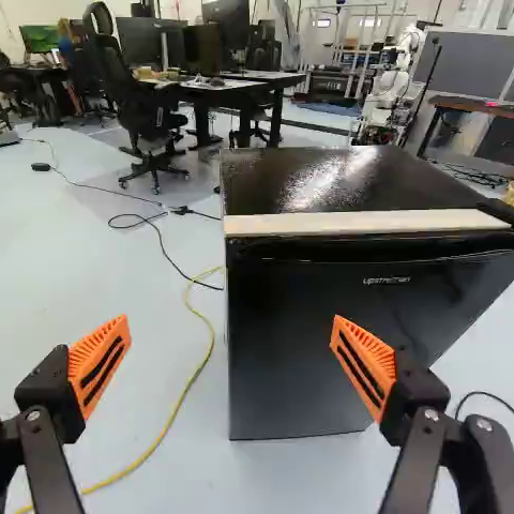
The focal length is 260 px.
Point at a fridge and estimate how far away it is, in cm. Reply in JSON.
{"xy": [289, 332], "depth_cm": 45.6}
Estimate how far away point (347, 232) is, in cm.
35.7
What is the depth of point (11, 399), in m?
0.91
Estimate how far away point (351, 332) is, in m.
0.15
